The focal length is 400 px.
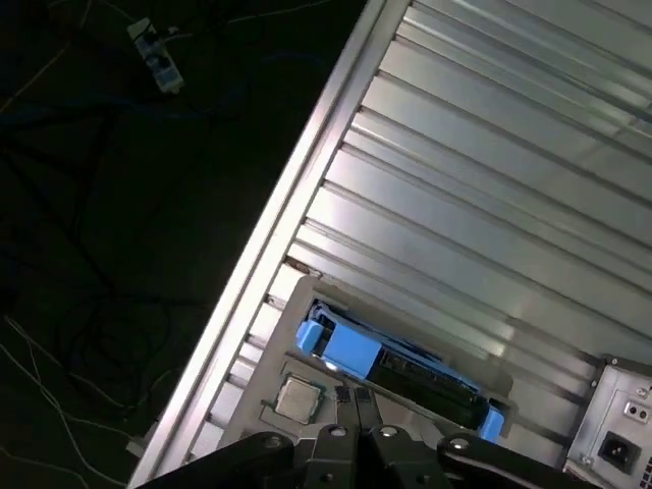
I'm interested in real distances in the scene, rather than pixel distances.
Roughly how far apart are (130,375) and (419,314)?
106.8 cm

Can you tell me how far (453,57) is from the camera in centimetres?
38.5

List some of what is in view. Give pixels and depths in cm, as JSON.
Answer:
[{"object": "grey holder", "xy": [268, 408], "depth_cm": 34.6}, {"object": "square processor chip", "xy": [299, 399], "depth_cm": 34.3}, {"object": "disk", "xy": [412, 369], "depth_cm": 21.6}]

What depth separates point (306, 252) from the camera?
0.371 metres

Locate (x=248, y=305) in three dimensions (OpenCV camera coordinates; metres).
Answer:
(-0.071, 0.050, 0.367)

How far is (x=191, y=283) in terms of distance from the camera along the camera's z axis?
1174 millimetres

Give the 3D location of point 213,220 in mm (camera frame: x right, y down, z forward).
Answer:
(-332, -86, 1186)

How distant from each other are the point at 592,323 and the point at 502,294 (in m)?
0.089

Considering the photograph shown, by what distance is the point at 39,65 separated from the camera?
1.166 meters

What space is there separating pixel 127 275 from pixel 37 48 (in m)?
0.719

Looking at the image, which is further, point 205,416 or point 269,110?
point 269,110

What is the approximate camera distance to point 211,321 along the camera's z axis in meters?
0.366

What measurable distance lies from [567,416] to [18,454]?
1.423 m

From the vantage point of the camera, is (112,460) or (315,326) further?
(112,460)

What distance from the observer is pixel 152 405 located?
1157 mm

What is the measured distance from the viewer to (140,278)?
3.833 ft

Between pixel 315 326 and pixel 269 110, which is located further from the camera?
pixel 269 110

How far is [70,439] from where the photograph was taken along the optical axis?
115.3 centimetres
